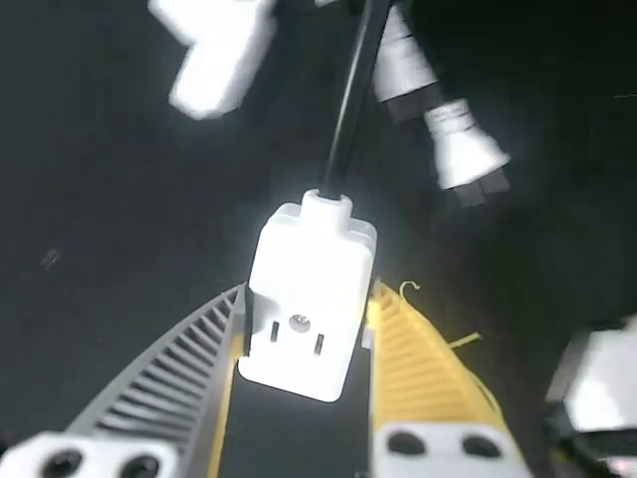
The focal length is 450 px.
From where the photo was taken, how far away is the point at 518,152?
22.3 cm

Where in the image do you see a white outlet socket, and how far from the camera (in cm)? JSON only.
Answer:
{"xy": [301, 334], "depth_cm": 13.5}

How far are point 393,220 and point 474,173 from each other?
0.048m

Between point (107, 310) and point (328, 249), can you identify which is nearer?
point (328, 249)

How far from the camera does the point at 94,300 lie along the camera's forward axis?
1.083ft

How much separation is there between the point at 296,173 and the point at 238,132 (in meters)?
0.039

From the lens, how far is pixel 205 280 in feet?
0.966

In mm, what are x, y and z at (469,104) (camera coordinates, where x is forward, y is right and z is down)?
(221, 79, -62)

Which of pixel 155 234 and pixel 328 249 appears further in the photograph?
pixel 155 234

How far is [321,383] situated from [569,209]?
0.164m

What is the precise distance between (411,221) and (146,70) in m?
0.173

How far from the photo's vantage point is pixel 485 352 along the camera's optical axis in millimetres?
261

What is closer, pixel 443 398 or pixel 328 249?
pixel 443 398

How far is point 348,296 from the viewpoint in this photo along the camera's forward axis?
0.422ft

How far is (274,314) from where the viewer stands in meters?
0.135

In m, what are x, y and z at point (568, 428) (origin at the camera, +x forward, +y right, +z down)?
(0.260, 0.150, 0.113)

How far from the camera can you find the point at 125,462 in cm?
7.0

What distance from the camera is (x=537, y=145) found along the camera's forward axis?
220 millimetres
